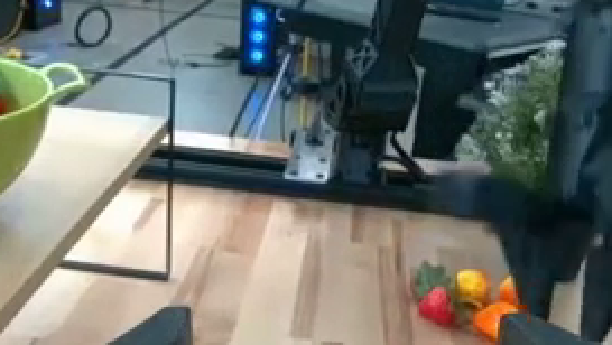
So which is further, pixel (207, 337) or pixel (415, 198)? Pixel (415, 198) is more distant.
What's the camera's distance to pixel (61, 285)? The camera is 58.6cm from pixel (61, 285).
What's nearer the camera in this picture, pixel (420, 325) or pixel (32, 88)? Should be pixel (32, 88).
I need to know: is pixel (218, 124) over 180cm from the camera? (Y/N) Y.
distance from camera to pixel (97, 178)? 44.7cm from the camera.
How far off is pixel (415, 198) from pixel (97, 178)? About 44.2cm apart.
